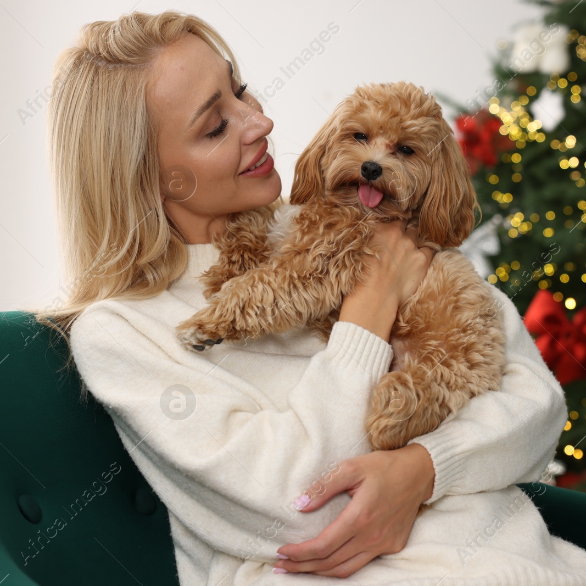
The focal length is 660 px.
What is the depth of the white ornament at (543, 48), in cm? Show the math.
Endpoints: (511, 55), (568, 55)
True size: about 25.6 cm
Apparent size = 568 - 511 = 57 px
Depth = focal length * true size / apparent size = 660 * 25.6 / 57 = 296.4 cm
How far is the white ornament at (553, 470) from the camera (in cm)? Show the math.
Endpoints: (560, 460), (547, 484)
True size: about 13.2 cm
Apparent size = sqrt((560 - 547)^2 + (484 - 460)^2) = 27 px
Depth = focal length * true size / apparent size = 660 * 13.2 / 27 = 322.7 cm
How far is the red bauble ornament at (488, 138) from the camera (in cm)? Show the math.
Endpoints: (474, 114), (495, 165)
True size: about 26.5 cm
Apparent size = sqrt((495 - 474)^2 + (165 - 114)^2) = 55 px
Depth = focal length * true size / apparent size = 660 * 26.5 / 55 = 318.0 cm
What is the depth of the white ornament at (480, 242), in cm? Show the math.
Endpoints: (459, 250), (502, 216)
True size: about 27.5 cm
Apparent size = sqrt((502 - 459)^2 + (250 - 216)^2) = 55 px
Depth = focal length * true size / apparent size = 660 * 27.5 / 55 = 330.0 cm
